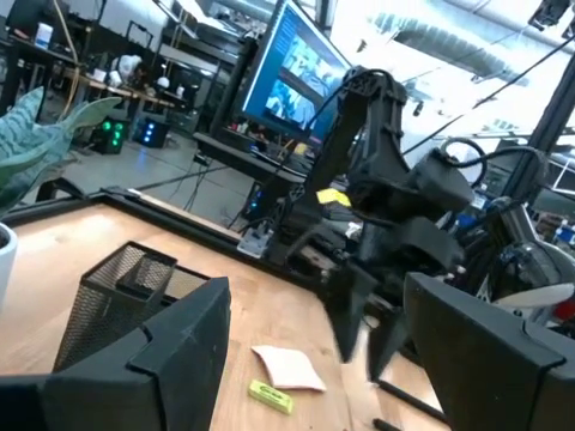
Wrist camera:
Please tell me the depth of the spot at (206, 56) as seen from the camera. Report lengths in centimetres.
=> 506.7cm
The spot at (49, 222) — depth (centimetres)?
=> 58.9cm
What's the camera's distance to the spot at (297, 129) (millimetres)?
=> 1678mm
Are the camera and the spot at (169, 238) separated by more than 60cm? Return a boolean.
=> true
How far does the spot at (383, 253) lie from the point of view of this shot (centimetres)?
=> 37.4cm
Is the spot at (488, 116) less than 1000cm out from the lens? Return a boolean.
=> true
